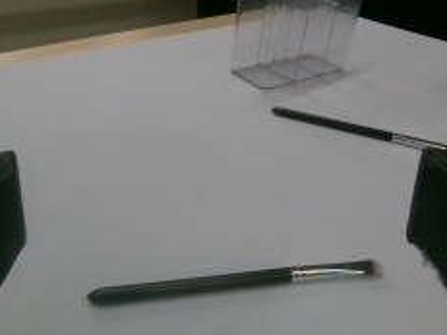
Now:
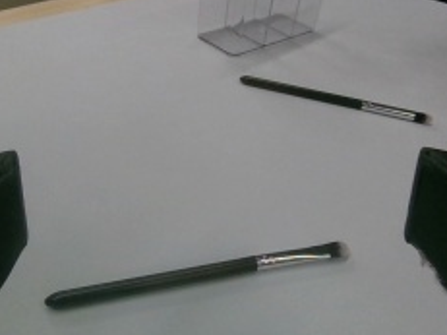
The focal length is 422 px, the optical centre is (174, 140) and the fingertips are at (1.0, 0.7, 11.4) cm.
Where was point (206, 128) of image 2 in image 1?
[238, 152]
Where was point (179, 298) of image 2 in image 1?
[215, 302]
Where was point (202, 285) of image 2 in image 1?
[237, 292]
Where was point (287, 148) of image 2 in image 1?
[318, 172]
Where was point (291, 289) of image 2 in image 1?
[325, 301]
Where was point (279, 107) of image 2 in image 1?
[310, 136]
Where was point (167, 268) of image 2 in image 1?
[203, 273]
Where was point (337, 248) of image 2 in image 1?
[371, 266]
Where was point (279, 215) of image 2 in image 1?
[311, 233]
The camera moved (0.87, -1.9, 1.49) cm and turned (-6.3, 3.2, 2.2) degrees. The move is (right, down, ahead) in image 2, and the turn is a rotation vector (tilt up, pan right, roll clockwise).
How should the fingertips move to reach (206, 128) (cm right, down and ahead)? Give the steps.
Match in image 1: (238, 152)
Lens distortion: small
Without the rotation = (238, 152) rotated by (6.3, -3.2, -2.2) degrees = (214, 104)
Shift in y = 104 - 128 = -24 px
Pixels from centre = 104 - 140 = -36 px
Depth = (focal length * move down - pixels from centre * move ahead) / shift = (422 * (-1.9) - (-36) * 1.49) / (-24) = (-801.8 - (-53.64)) / (-24) = -748.16 / (-24) = 31.2 cm
Right of the camera = (x - centre x) * depth / focal length = (206 - 174) * 31.2 / 422 = 2.4 cm
Down from the camera = (y - centre y) * depth / focal length = (128 - 140) * 31.2 / 422 = -0.9 cm
From the fingertips = (right, down, depth) - fingertips = (2.4, -0.9, 31.2) - (1.0, 0.7, 11.4) = (1.4, -1.6, 19.8) cm
Would closing now pinch that exact spot? no
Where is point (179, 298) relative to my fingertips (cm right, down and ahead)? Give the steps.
Match in image 1: (215, 302)
Lens distortion: small
Without the rotation = (215, 302) rotated by (6.3, -3.2, -2.2) degrees = (195, 249)
Shift in y = 249 - 298 = -49 px
Pixels from centre = 249 - 140 = 109 px
Depth = (focal length * move down - pixels from centre * move ahead) / shift = (422 * (-1.9) - 109 * 1.49) / (-49) = (-801.8 - 162.41) / (-49) = -964.21 / (-49) = 19.7 cm
Right of the camera = (x - centre x) * depth / focal length = (179 - 174) * 19.7 / 422 = 0.2 cm
Down from the camera = (y - centre y) * depth / focal length = (298 - 140) * 19.7 / 422 = 7.4 cm
From the fingertips = (right, down, depth) - fingertips = (0.2, 7.4, 19.7) - (1.0, 0.7, 11.4) = (-0.8, 6.7, 8.3) cm
Would closing now pinch that exact spot? no
